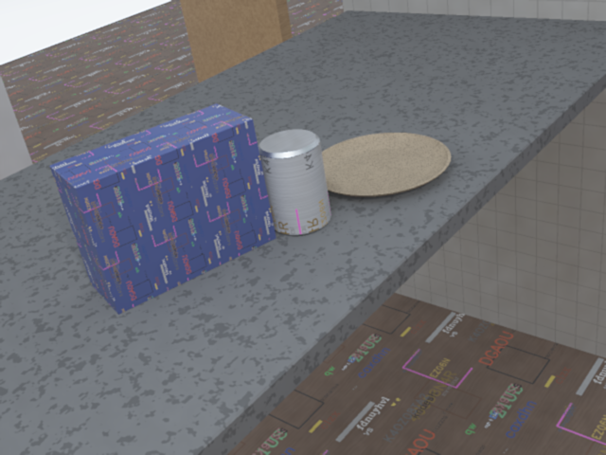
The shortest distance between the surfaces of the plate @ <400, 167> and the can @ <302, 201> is 21 mm.
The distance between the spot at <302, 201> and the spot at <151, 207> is 178 mm.
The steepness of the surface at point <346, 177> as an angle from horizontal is 0 degrees.
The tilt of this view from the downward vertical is 61 degrees.
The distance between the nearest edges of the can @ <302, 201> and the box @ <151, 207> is 7 mm.
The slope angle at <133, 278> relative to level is 90 degrees.
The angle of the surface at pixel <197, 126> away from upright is 90 degrees.
